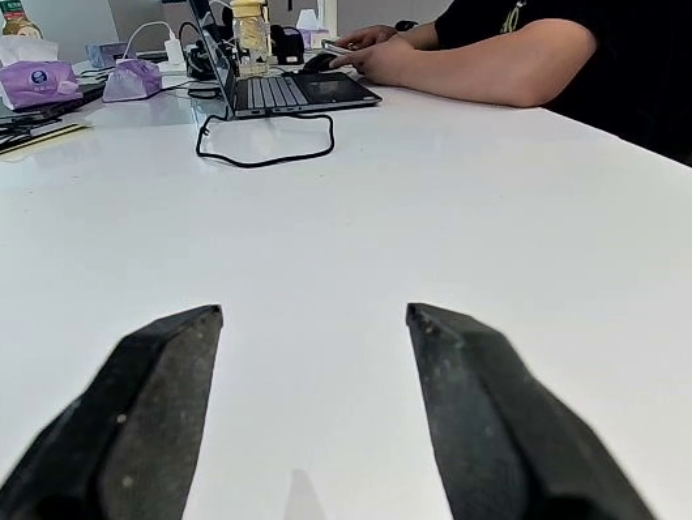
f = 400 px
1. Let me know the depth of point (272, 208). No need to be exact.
34 centimetres
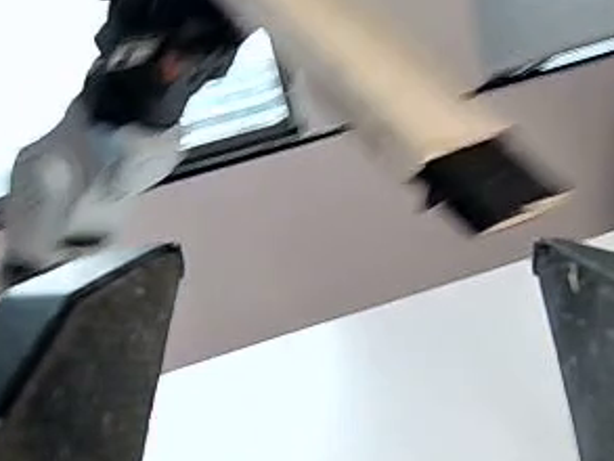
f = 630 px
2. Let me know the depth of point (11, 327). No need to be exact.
7 centimetres
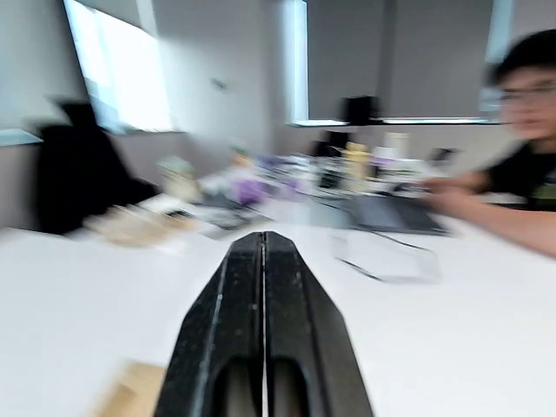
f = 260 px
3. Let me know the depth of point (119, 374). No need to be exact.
32 centimetres
